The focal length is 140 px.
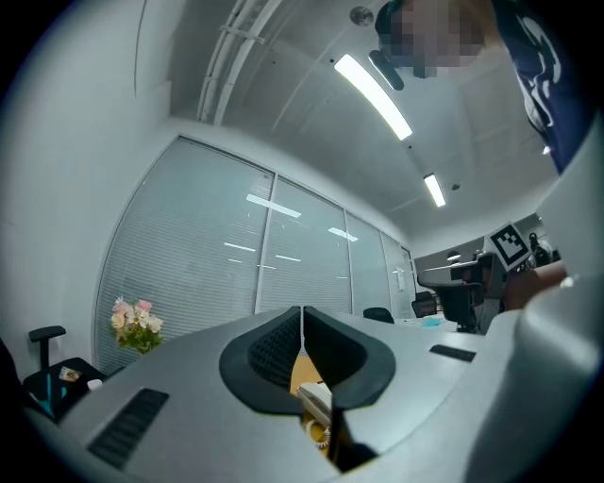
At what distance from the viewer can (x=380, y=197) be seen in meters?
3.079

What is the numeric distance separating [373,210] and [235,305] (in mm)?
2900

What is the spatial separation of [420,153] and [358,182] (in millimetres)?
1477

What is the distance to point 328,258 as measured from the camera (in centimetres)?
152.8

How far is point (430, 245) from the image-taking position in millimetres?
3333

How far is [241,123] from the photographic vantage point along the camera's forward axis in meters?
1.370

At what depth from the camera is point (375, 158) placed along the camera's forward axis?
231.4 cm

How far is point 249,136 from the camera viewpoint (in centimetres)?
139.1

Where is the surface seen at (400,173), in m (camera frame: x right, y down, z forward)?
(2.099, -1.424, 2.514)

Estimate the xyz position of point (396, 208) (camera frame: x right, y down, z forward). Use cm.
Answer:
(249.5, -81.5, 330.2)

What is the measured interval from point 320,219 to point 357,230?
0.748 metres

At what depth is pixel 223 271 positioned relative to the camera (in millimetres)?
898

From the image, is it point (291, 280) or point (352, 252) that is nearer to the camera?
point (291, 280)

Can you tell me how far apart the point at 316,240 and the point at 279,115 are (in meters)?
1.563

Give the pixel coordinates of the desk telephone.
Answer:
[317,400]

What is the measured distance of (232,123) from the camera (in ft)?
4.245

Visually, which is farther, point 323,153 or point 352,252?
point 323,153

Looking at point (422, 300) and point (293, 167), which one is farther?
point (422, 300)
